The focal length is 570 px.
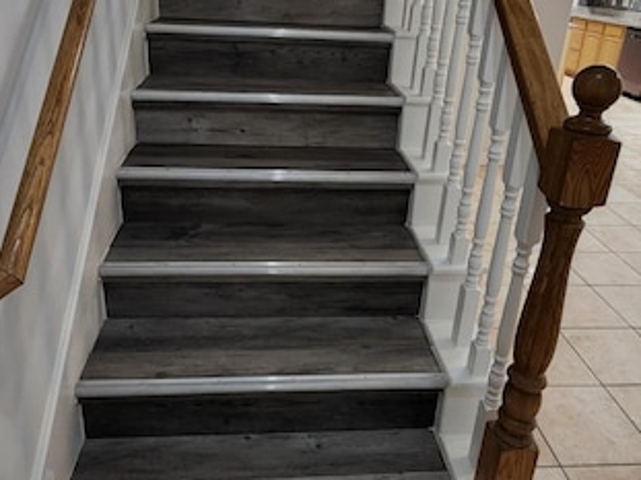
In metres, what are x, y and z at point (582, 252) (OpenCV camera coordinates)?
(1.43, 0.04, 3.15)

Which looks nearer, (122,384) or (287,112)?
(122,384)

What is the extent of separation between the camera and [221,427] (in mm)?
1548

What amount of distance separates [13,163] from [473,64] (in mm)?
1100

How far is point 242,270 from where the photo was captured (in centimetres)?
160

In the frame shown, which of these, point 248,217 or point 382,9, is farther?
point 382,9

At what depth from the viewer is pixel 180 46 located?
1.98m

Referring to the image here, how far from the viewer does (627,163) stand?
467cm

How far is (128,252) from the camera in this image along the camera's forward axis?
1624 millimetres

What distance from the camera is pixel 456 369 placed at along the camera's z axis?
152 centimetres

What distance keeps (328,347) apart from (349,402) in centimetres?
15

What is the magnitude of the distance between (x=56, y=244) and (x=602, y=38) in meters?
8.36

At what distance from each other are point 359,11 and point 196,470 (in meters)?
1.68

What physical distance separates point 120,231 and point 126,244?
0.27ft

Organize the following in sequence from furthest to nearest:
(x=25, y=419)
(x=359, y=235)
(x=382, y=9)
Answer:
(x=382, y=9), (x=359, y=235), (x=25, y=419)

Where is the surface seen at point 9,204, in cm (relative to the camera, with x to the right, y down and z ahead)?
(-58, -7, 107)

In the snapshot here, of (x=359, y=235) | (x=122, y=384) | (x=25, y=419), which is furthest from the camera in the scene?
(x=359, y=235)

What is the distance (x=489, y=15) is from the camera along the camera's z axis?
1335 mm

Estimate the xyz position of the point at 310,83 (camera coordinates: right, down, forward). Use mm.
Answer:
(-38, -585, 2034)

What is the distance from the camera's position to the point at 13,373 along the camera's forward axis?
44.9 inches

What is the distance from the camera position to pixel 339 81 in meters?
2.08

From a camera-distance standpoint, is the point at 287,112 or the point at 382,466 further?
the point at 287,112

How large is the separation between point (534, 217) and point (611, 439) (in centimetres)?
114
